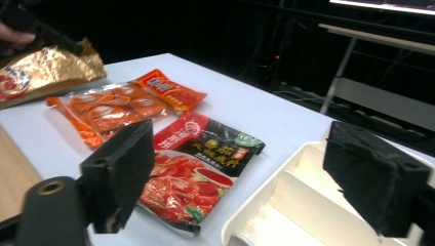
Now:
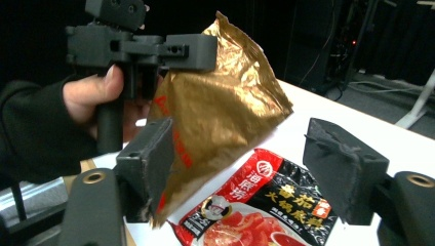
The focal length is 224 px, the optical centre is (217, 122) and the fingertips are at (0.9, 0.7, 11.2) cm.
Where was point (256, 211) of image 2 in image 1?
[183, 154]
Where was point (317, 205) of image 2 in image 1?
[236, 152]
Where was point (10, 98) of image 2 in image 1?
out of view
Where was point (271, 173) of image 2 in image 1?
[198, 131]
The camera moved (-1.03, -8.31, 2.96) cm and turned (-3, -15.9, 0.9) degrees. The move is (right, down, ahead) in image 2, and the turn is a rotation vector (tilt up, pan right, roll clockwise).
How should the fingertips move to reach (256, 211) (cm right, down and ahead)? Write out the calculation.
Same point in image 1: (183, 154)
Lens distortion: small
Corrected for the turn = (183, 154) rotated by (3, 15.9, -0.9) degrees = (246, 142)
Disparity in y = 142 − 211 = -69 px
Pixels from centre = 142 − 122 = 20 px
Depth = (focal length × move down − pixels from centre × move ahead) ÷ disparity = (224 × (-8.31) − 20 × 2.96) ÷ (-69) = (-1861.44 − 59.2) ÷ (-69) = -1920.64 ÷ (-69) = 27.8 cm
Right of the camera ≈ 5.0 cm
Down from the camera ≈ 11.1 cm
From the fingertips = (right, down, depth) − fingertips = (5.0, 11.1, 27.8) − (0.9, 0.7, 11.2) = (4.1, 10.4, 16.6) cm
Between the fingers? no
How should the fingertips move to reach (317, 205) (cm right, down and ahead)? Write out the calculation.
Same point in image 1: (236, 152)
Lens distortion: small
Corrected for the turn = (236, 152) rotated by (3, 15.9, -0.9) degrees = (302, 141)
Disparity in y = 141 − 205 = -64 px
Pixels from centre = 141 − 122 = 19 px
Depth = (focal length × move down − pixels from centre × move ahead) ÷ disparity = (224 × (-8.31) − 19 × 2.96) ÷ (-64) = (-1861.44 − 56.24) ÷ (-64) = -1917.68 ÷ (-64) = 30.0 cm
Right of the camera ≈ 13.6 cm
Down from the camera ≈ 11.2 cm
From the fingertips = (right, down, depth) − fingertips = (13.6, 11.2, 30.0) − (0.9, 0.7, 11.2) = (12.7, 10.5, 18.8) cm
Between the fingers? no
